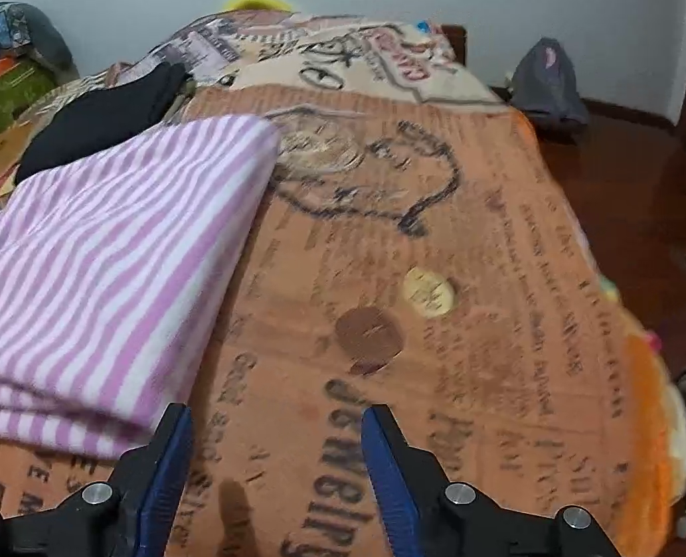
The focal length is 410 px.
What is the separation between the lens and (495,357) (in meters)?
0.210

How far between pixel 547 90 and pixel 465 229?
4.646 ft

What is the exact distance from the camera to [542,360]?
0.693 feet

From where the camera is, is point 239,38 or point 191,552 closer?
point 191,552

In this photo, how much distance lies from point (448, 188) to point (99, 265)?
0.282 m

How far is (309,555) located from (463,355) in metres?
0.127

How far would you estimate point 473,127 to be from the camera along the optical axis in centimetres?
44.1

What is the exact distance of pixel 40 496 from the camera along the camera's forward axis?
11.6 cm

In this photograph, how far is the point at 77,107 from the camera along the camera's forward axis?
0.506m

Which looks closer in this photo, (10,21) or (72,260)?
(72,260)

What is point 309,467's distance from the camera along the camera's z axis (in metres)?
0.145

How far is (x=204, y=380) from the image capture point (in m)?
0.163

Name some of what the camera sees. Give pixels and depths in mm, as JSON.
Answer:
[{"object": "pants", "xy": [68, 288], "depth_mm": 166}, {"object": "printed patchwork blanket", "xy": [420, 288], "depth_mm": 241}]

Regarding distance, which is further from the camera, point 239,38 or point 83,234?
point 239,38

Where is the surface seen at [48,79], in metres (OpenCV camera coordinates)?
(-1.322, -0.994, 1.396)

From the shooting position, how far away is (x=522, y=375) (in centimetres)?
20.4

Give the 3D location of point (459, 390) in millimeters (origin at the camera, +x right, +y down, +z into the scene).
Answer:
(59, 54, 192)

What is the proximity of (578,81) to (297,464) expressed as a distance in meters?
2.072
